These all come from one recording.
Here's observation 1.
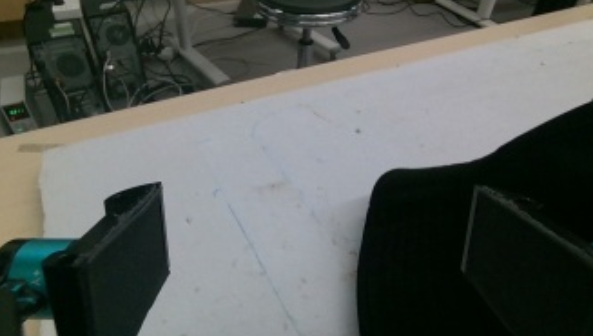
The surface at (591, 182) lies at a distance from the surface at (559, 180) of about 1.3 cm.
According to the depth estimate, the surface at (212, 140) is 35.1 cm from the camera.
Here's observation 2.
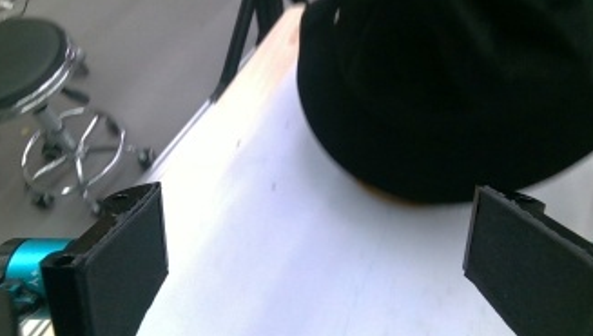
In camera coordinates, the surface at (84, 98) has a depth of 94.0 cm.
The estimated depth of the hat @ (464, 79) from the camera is 27.3 cm.
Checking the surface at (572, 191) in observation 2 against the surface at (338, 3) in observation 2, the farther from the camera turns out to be the surface at (572, 191) in observation 2.
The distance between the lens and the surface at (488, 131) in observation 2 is 30.5 cm.
